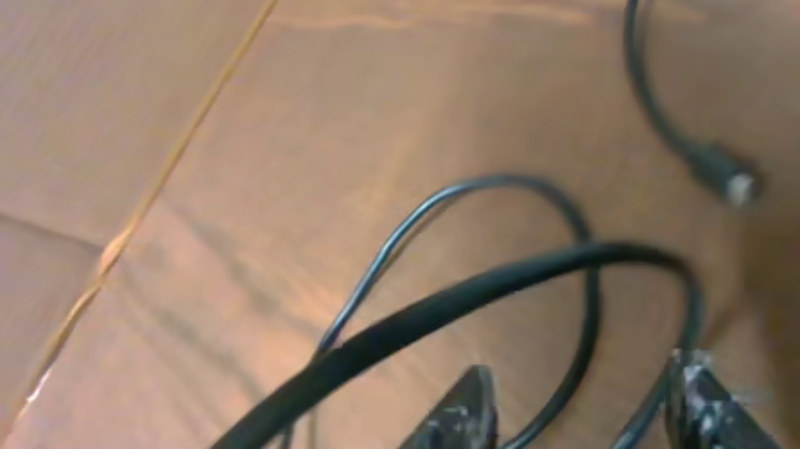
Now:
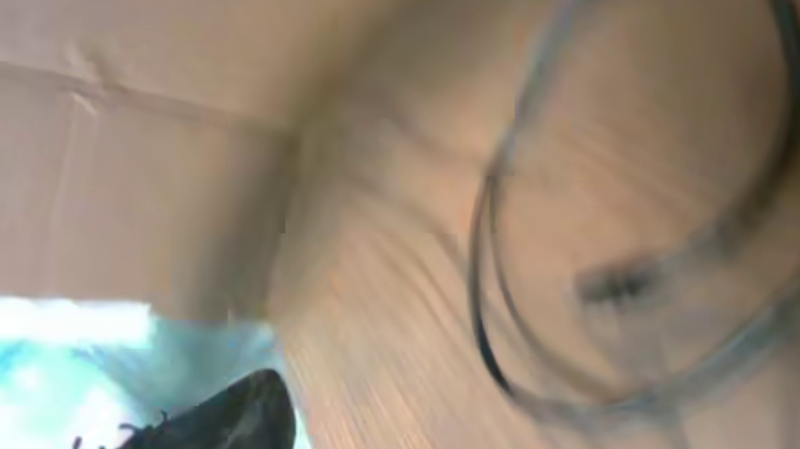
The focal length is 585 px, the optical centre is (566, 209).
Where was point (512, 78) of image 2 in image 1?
[360, 255]
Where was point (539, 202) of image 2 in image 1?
[363, 381]
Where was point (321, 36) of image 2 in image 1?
[166, 155]
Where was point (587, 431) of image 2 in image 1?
out of view
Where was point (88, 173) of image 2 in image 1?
out of view
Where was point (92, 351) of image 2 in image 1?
out of view
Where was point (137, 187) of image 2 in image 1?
out of view
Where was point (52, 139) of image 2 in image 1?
out of view
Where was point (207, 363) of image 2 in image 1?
out of view
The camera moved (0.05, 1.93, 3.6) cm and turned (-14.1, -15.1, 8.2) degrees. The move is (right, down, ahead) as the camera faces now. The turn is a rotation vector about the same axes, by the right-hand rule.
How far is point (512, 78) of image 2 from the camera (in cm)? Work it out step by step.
Match in image 1: (360, 255)
Lens distortion: small
With the camera's turn undone = (360, 255) rotated by (14.1, 15.1, -8.2) degrees = (520, 128)
Shift in y = 128 - 78 = 50 px
Pixels from centre = 128 - 209 = -81 px
Depth = (focal length * move down - pixels from centre * move ahead) / shift = (585 * 1.93 - (-81) * 3.6) / 50 = (1129.05 - (-291.6)) / 50 = 1420.65 / 50 = 28.4 cm
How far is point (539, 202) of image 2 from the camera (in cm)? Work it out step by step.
Match in image 1: (363, 381)
Lens distortion: small
With the camera's turn undone = (363, 381) rotated by (14.1, 15.1, -8.2) degrees = (544, 242)
Shift in y = 242 - 202 = 40 px
Pixels from centre = 242 - 209 = 33 px
Depth = (focal length * move down - pixels from centre * move ahead) / shift = (585 * 1.93 - 33 * 3.6) / 40 = (1129.05 - 118.8) / 40 = 1010.25 / 40 = 25.3 cm
